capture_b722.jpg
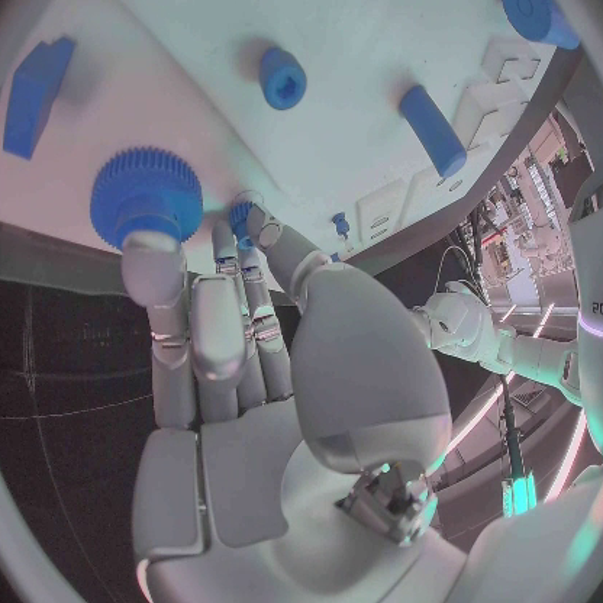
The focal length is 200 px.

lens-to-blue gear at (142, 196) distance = 2.5 inches
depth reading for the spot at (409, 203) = 7.9 inches
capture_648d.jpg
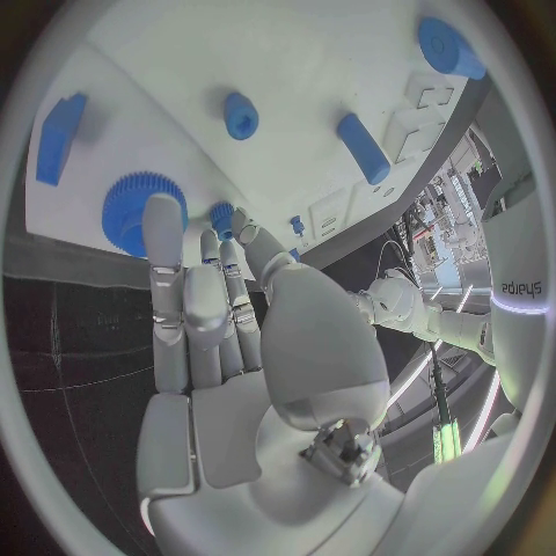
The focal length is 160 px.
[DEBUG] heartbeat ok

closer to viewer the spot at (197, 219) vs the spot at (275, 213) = the spot at (197, 219)
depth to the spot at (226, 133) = 2.4 inches
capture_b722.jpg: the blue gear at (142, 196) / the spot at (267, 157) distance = 2.3 inches
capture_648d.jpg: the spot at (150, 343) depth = 21.2 inches
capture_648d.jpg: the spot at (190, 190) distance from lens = 3.7 inches
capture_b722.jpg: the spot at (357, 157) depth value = 3.9 inches
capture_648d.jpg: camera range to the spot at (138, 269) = 5.6 inches
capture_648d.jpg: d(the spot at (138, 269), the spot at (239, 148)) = 6.4 inches
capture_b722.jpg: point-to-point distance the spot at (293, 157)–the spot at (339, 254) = 8.8 inches
